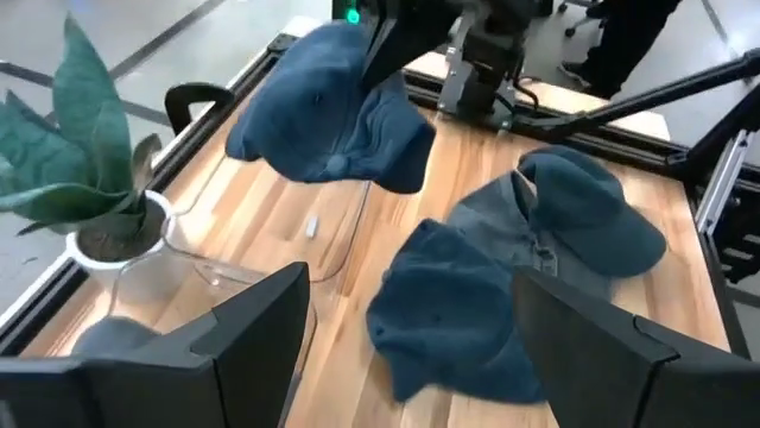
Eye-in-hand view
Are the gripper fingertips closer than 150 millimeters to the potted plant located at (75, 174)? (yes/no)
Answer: No.
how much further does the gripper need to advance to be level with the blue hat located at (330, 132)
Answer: 22.4 centimeters.
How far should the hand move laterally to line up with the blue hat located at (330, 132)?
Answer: 5.4 centimeters left.
